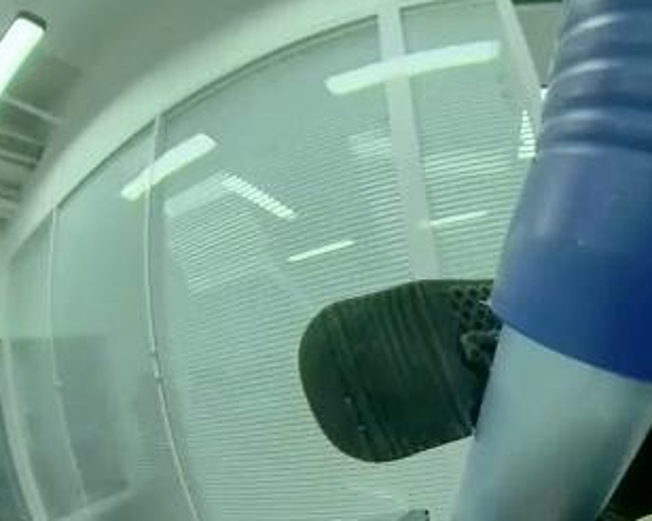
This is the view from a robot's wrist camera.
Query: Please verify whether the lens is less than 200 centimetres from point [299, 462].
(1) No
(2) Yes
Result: (2) Yes
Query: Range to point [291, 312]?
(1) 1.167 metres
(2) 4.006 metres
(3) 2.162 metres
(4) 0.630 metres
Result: (1) 1.167 metres
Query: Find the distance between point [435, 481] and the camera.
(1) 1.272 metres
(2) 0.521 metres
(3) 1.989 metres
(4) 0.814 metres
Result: (4) 0.814 metres
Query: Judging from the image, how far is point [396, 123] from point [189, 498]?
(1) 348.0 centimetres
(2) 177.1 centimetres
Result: (2) 177.1 centimetres
